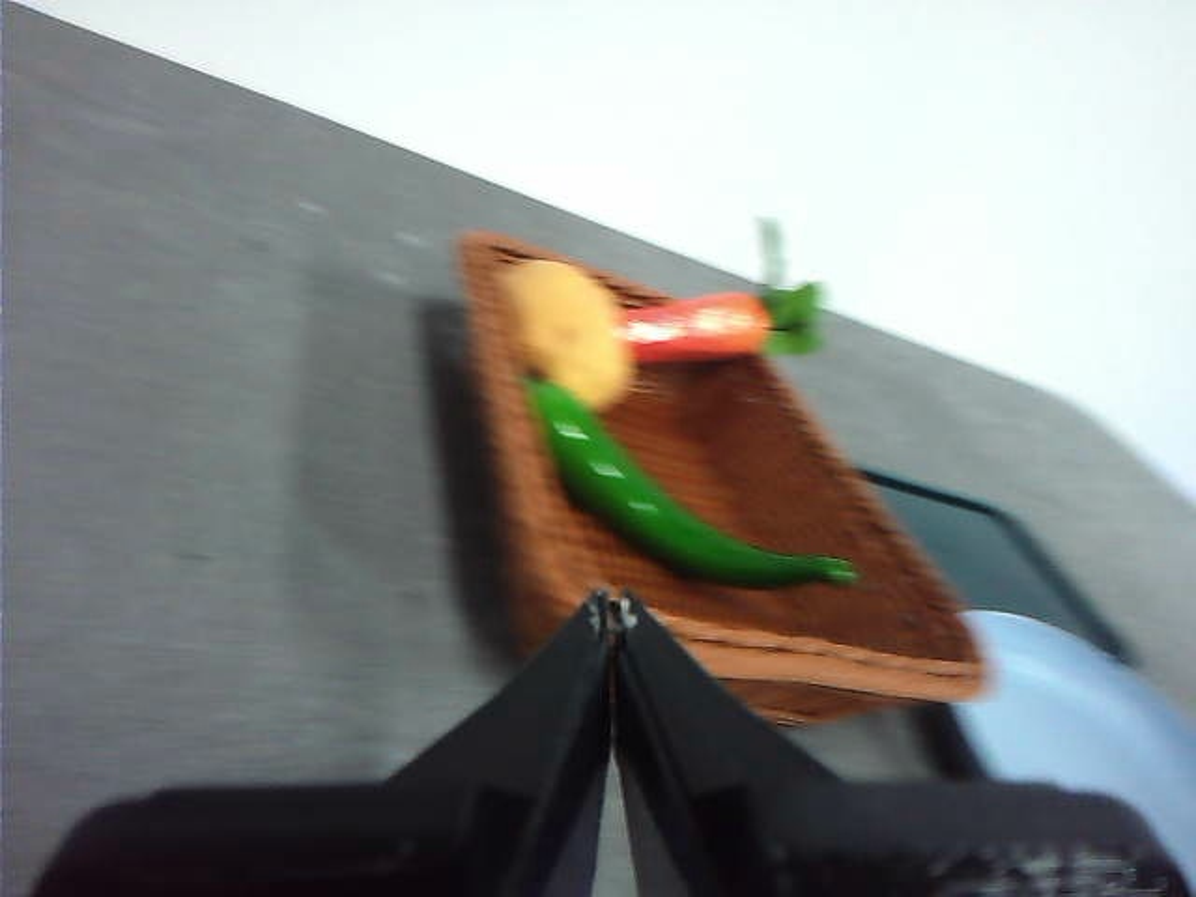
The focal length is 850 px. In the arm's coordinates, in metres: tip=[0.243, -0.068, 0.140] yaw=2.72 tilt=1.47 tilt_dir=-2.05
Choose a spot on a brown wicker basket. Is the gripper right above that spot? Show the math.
Brown wicker basket: pixel (787, 645)
Going straight down, the gripper lands: below the picture
Error right in the picture ≈ 0.085 m
Error up in the picture ≈ 0.093 m
Picture right, in the arm's axes = (cos(yaw), sin(yaw)) = (cos(2.72), sin(2.72)) = (-0.912, 0.409)
Picture up, in the arm's axes = (-sin(yaw), cos(yaw)) = (-0.409, -0.912)
Move = error right × picture right + error up × picture up = 0.085 × (-0.912, 0.409) + 0.093 × (-0.409, -0.912) = (-0.116, -0.050) m
Goal = tip + move = (0.243, -0.068) + (-0.116, -0.050) = (0.127, -0.118) m
Distance to move = √((-0.116)² + (-0.050)²) = 0.126 m
Lined up (within 0.02 m)? 0.126 ≥ 0.02, so no
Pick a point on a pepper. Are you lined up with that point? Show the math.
Pepper: pixel (645, 499)
Going straight down, the gripper lands: below the picture
Error right in the picture ≈ 0.055 m
Error up in the picture ≈ 0.197 m
Picture right, in the arm's axes = (cos(yaw), sin(yaw)) = (cos(2.72), sin(2.72)) = (-0.912, 0.409)
Picture up, in the arm's axes = (-sin(yaw), cos(yaw)) = (-0.409, -0.912)
Move = error right × picture right + error up × picture up = 0.055 × (-0.912, 0.409) + 0.197 × (-0.409, -0.912) = (-0.131, -0.157) m
Goal = tip + move = (0.243, -0.068) + (-0.131, -0.157) = (0.112, -0.225) m
Distance to move = √((-0.131)² + (-0.157)²) = 0.204 m
Lined up (within 0.02 m)? 0.204 ≥ 0.02, so no
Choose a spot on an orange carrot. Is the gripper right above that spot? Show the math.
Orange carrot: pixel (692, 326)
Going straight down, the gripper lands: below the picture
Error right in the picture ≈ 0.070 m
Error up in the picture ≈ 0.335 m
Picture right, in the arm's axes = (cos(yaw), sin(yaw)) = (cos(2.72), sin(2.72)) = (-0.912, 0.409)
Picture up, in the arm's axes = (-sin(yaw), cos(yaw)) = (-0.409, -0.912)
Move = error right × picture right + error up × picture up = 0.070 × (-0.912, 0.409) + 0.335 × (-0.409, -0.912) = (-0.201, -0.277) m
Goal = tip + move = (0.243, -0.068) + (-0.201, -0.277) = (0.042, -0.345) m
Distance to move = √((-0.201)² + (-0.277)²) = 0.342 m
Lined up (within 0.02 m)? 0.342 ≥ 0.02, so no
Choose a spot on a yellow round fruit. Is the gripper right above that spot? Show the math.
Yellow round fruit: pixel (570, 326)
Going straight down, the gripper lands: below the picture
Error right in the picture ≈ 0.002 m
Error up in the picture ≈ 0.261 m
Picture right, in the arm's axes = (cos(yaw), sin(yaw)) = (cos(2.72), sin(2.72)) = (-0.912, 0.409)
Picture up, in the arm's axes = (-sin(yaw), cos(yaw)) = (-0.409, -0.912)
Move = error right × picture right + error up × picture up = 0.002 × (-0.912, 0.409) + 0.261 × (-0.409, -0.912) = (-0.109, -0.237) m
Goal = tip + move = (0.243, -0.068) + (-0.109, -0.237) = (0.134, -0.305) m
Distance to move = √((-0.109)² + (-0.237)²) = 0.261 m
Lined up (within 0.02 m)? 0.261 ≥ 0.02, so no
